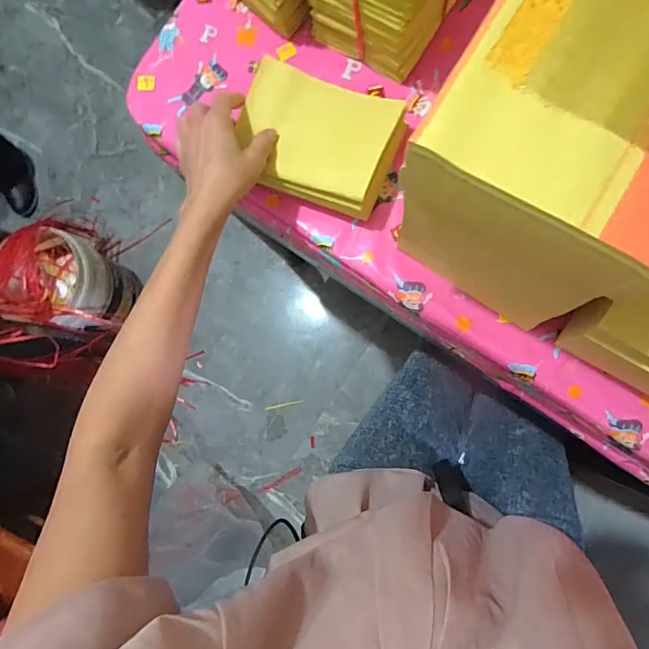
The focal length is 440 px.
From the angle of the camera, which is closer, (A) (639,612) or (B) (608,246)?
(B) (608,246)

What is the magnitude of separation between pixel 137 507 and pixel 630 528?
36.17 inches

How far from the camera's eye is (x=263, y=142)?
448 mm

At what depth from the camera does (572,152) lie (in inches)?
9.51

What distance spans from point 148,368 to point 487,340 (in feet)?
1.068

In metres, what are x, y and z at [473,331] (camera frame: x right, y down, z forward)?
(0.157, 0.008, 0.458)

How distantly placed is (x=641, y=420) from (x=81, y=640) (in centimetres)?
47.8

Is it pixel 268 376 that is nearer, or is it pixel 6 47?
pixel 268 376

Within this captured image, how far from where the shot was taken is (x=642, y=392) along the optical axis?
43.0cm

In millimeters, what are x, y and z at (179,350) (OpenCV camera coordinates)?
(-122, 23, 376)

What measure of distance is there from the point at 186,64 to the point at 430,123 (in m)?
0.414

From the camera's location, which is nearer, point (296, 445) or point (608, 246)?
point (608, 246)

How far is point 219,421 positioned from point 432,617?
1.087 meters

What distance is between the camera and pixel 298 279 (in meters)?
1.246

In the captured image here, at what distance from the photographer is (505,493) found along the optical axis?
0.573 m

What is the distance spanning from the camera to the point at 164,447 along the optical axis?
1.239 meters

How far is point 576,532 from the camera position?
0.541 m

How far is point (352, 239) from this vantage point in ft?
1.594

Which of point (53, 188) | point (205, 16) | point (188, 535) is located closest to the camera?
point (205, 16)

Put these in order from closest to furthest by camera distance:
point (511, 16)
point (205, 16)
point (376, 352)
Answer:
point (511, 16) → point (205, 16) → point (376, 352)

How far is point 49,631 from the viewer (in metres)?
0.200

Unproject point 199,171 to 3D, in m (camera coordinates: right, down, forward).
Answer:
(-0.111, -0.135, 0.400)

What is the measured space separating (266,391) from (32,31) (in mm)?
1327
